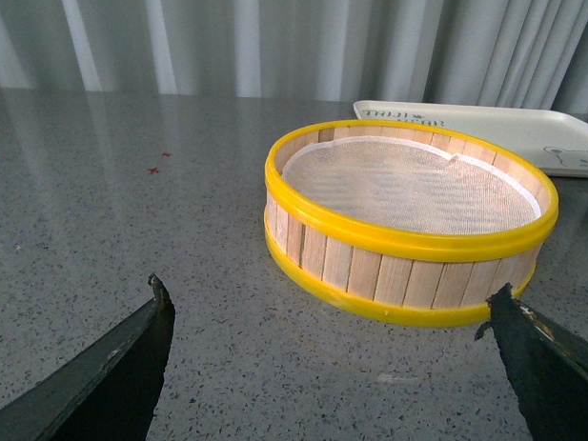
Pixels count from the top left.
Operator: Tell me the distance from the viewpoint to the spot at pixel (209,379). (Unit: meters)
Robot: Roughly 0.199 m.
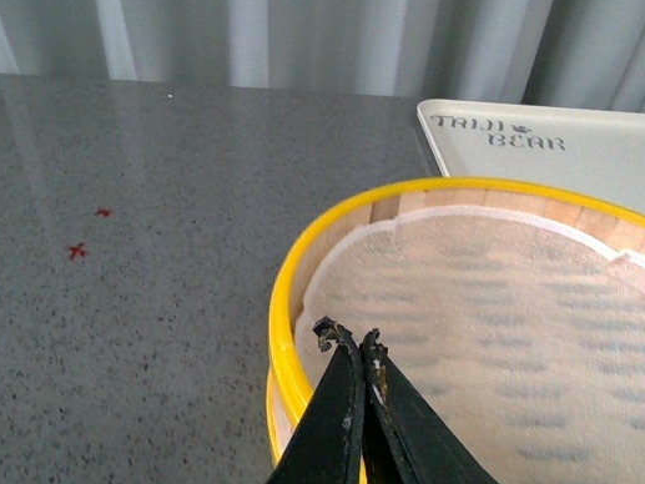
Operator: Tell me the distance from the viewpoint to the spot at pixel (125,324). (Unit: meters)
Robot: Roughly 0.260 m.
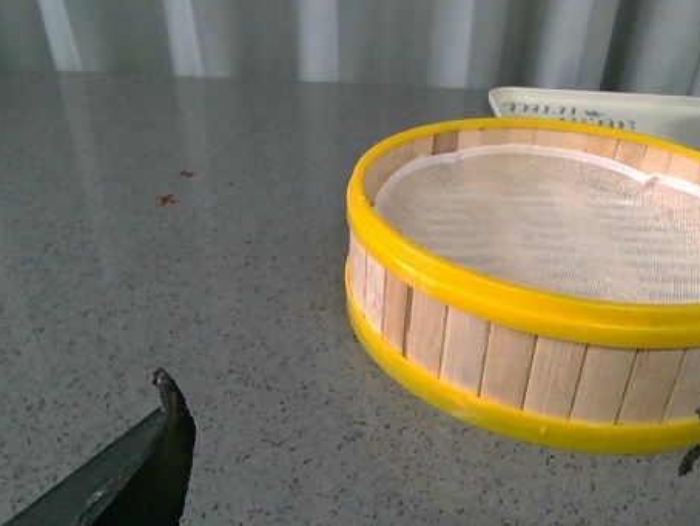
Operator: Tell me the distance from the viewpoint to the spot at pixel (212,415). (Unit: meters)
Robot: Roughly 0.251 m.
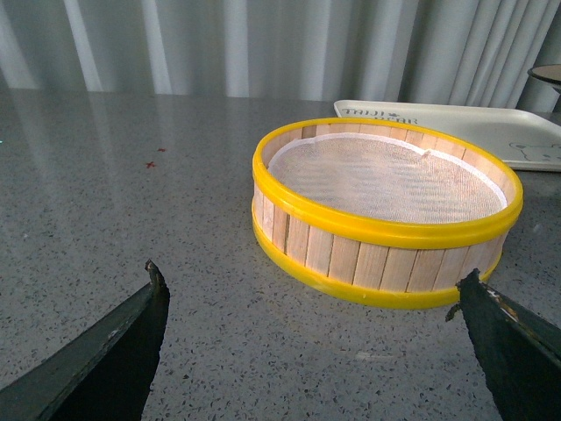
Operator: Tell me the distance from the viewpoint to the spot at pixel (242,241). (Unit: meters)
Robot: Roughly 0.297 m.
